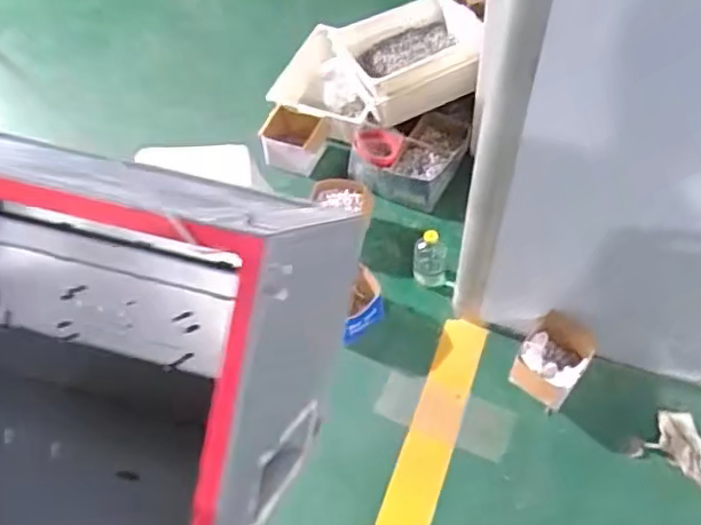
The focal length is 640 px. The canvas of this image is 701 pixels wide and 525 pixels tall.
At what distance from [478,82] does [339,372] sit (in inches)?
33.42

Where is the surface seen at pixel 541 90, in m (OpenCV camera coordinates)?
(0.304, -0.274, 0.993)

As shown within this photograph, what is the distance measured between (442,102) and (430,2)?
38.1 centimetres

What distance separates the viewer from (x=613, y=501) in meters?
1.222

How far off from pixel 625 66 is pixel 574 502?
838 mm

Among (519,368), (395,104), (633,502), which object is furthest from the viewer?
(395,104)

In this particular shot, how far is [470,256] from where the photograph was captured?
52.49 inches

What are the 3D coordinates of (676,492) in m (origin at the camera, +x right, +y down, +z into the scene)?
(0.681, 0.483, 1.274)

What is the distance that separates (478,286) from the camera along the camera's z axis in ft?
4.374

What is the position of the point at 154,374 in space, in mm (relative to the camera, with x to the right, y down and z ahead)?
(-238, 138, 826)

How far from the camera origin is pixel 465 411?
1.398m

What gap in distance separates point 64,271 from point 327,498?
0.723 m

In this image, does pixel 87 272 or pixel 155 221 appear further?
pixel 87 272

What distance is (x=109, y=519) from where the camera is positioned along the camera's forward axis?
0.630 metres

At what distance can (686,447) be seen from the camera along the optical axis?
1.294 m

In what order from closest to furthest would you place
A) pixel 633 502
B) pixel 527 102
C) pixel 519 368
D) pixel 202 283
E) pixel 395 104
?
1. pixel 202 283
2. pixel 527 102
3. pixel 633 502
4. pixel 519 368
5. pixel 395 104

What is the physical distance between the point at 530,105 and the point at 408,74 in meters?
0.637

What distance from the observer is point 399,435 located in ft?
4.526

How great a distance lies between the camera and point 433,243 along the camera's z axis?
1497 millimetres

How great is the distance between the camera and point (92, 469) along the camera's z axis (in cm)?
68.8

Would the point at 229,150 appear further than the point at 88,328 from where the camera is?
Yes

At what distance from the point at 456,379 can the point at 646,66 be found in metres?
0.784

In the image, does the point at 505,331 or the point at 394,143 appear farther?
the point at 394,143
